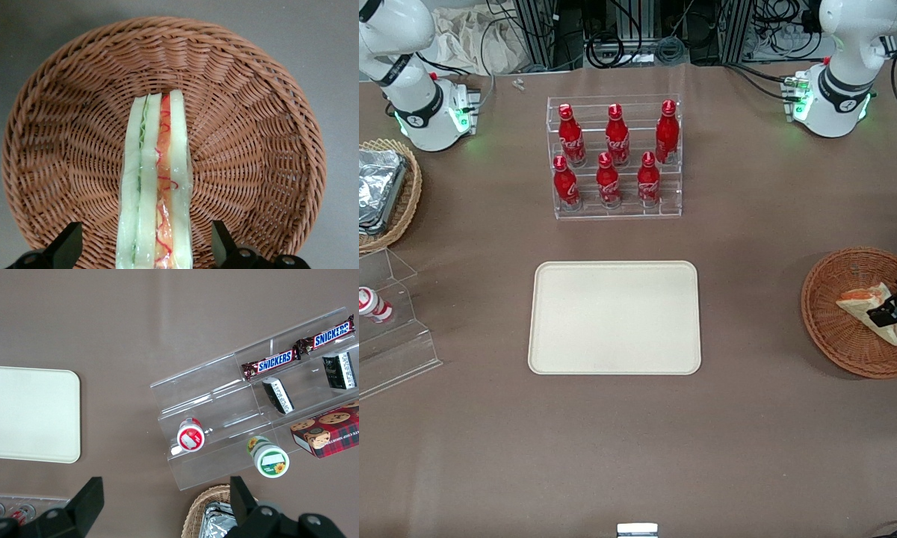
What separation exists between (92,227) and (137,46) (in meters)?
0.21

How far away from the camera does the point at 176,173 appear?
0.544ft

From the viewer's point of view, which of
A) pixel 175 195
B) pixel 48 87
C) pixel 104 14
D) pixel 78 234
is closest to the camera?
pixel 78 234

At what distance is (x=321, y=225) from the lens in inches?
10.82

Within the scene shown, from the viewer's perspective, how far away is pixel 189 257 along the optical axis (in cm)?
14.6

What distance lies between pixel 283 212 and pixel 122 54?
215 millimetres

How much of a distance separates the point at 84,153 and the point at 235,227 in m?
0.19

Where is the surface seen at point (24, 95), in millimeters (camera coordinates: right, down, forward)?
(-129, -32, 186)

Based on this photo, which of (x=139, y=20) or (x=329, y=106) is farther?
(x=329, y=106)

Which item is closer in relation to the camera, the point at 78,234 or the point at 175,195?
the point at 78,234

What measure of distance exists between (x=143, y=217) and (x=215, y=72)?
13.6 centimetres

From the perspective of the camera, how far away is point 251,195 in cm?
24.7

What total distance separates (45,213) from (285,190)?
0.25 meters

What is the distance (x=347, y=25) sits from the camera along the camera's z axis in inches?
8.67

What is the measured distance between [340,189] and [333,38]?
0.17m

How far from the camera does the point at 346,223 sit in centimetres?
27.4

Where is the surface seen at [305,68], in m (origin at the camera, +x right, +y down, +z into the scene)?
(0.130, -0.068, 0.230)

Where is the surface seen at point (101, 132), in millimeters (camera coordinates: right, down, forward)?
(-82, -2, 235)

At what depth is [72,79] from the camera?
196 mm

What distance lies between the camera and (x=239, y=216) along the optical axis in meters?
0.26

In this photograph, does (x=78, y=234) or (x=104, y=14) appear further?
(x=104, y=14)

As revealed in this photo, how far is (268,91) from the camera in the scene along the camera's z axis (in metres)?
0.19

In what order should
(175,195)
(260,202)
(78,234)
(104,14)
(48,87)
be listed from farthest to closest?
1. (260,202)
2. (104,14)
3. (48,87)
4. (175,195)
5. (78,234)
